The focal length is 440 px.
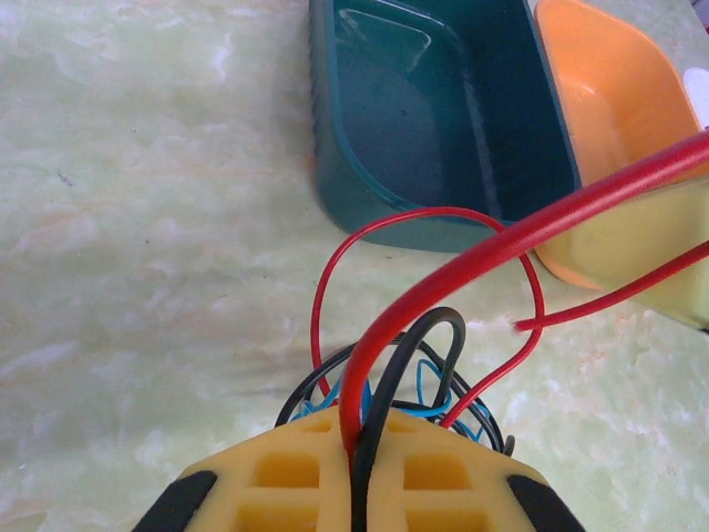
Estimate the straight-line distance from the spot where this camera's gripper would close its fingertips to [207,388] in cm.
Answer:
13.4

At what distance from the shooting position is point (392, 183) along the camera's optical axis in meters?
0.291

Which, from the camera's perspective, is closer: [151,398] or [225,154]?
[151,398]

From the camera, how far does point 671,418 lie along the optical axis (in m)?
0.318

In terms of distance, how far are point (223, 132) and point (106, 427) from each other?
0.168 meters

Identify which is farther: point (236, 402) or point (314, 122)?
point (314, 122)

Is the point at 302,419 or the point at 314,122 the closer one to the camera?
the point at 302,419

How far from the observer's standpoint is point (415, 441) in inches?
2.90

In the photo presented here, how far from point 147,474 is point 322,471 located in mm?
157

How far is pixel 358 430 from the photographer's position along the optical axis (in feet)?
0.227

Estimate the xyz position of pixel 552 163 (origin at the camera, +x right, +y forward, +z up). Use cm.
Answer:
(12.8, 28.1, 6.6)

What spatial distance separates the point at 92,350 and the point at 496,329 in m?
0.230

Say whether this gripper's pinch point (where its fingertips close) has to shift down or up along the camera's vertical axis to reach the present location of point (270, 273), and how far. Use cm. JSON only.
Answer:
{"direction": "up", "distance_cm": 2.6}

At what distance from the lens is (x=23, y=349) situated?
18.3 cm

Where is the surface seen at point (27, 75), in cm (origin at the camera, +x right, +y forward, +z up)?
(-17.1, 22.6, 9.9)

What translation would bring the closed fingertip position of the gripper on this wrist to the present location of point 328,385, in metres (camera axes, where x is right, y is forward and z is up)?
(-0.015, 0.131, -0.032)

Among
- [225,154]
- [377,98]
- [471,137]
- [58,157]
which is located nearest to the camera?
[58,157]

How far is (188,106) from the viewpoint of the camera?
0.840 feet

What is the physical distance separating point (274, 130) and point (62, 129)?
114mm

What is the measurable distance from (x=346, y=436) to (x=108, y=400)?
16.3 cm

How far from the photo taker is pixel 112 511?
6.90 inches

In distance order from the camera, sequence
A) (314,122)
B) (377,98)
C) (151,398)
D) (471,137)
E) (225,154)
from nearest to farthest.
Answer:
1. (151,398)
2. (225,154)
3. (314,122)
4. (377,98)
5. (471,137)

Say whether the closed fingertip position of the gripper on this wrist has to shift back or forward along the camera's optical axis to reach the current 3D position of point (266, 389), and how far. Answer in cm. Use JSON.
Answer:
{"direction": "forward", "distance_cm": 12.1}

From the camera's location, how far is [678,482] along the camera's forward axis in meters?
0.298

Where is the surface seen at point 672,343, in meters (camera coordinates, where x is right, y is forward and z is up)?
(0.258, 0.349, -0.063)

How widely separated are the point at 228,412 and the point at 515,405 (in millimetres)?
173

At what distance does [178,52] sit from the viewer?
267 millimetres
